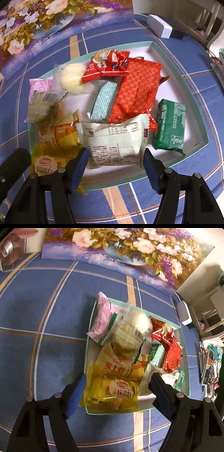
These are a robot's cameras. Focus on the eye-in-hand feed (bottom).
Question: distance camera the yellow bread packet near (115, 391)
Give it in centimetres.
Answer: 13.3 cm

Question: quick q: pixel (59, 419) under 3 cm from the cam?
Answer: no

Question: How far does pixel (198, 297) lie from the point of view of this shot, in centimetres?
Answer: 47.2 cm

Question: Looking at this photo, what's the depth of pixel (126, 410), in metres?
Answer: 0.146 m

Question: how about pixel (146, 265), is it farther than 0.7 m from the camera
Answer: no

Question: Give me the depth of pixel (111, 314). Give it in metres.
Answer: 0.193 m

